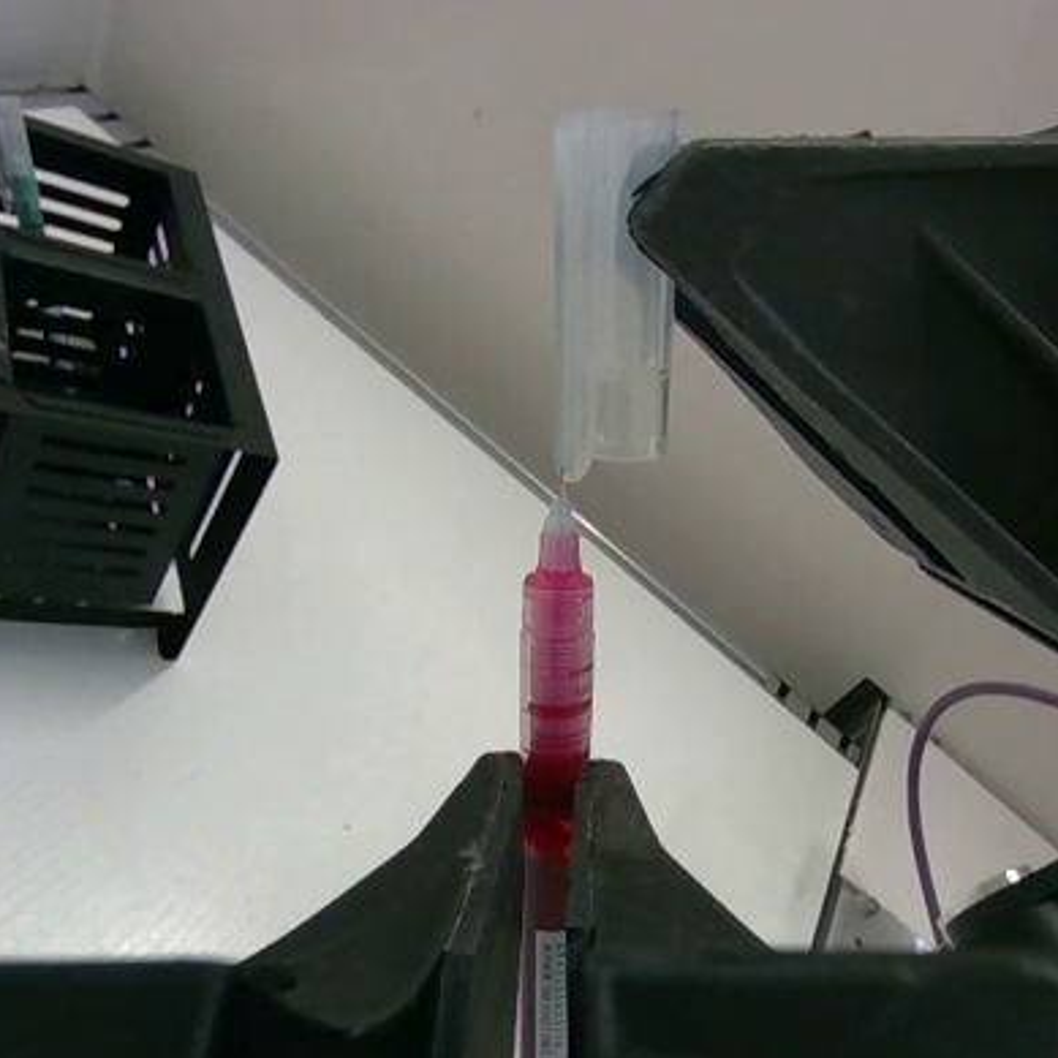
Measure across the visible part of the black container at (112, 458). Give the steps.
Physical span ≈ 20.8 cm
Edges: (82, 620), (116, 151)
Span in the image = sqrt((116 - 82)^2 + (620 - 151)^2) = 470 px
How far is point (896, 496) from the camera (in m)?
0.142
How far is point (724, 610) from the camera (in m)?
0.811
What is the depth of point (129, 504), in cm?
40.4
